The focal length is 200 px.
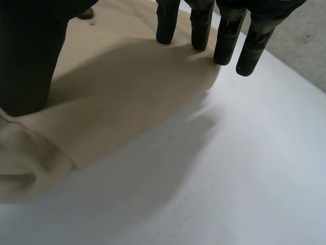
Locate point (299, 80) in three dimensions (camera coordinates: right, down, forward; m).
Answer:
(0.337, -0.097, 0.483)

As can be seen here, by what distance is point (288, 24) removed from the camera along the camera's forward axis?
0.505 m

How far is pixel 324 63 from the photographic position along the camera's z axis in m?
0.488

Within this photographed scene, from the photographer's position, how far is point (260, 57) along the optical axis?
1.539 feet

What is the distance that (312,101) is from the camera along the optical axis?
0.421 m

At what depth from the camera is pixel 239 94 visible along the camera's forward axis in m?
0.290

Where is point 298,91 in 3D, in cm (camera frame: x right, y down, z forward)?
(29.3, -6.3, 42.5)

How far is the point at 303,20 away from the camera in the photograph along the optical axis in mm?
485

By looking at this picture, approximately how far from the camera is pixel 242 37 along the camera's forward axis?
0.534m

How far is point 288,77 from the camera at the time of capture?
45.7cm

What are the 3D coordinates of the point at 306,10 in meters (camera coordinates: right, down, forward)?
(0.346, -0.264, 0.476)

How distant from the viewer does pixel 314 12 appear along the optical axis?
46.8 cm
